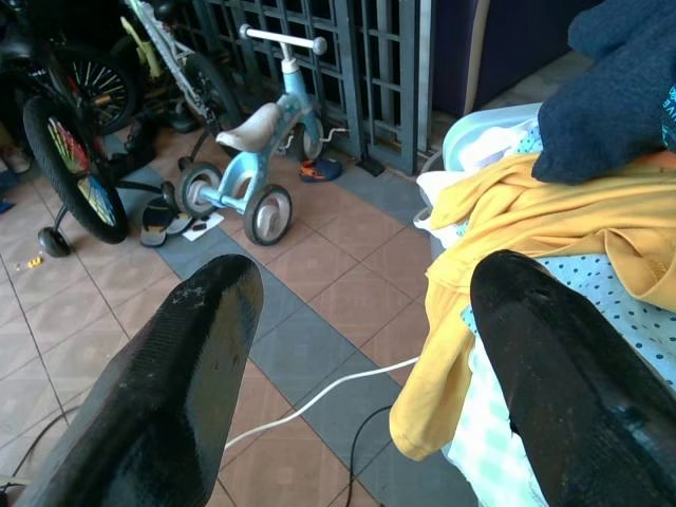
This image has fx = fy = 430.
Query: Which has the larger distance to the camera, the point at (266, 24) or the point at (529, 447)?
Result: The point at (266, 24).
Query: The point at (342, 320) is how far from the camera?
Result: About 1053 millimetres.
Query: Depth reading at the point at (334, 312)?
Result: About 1073 millimetres.
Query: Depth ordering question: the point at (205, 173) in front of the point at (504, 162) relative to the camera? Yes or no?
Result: No.
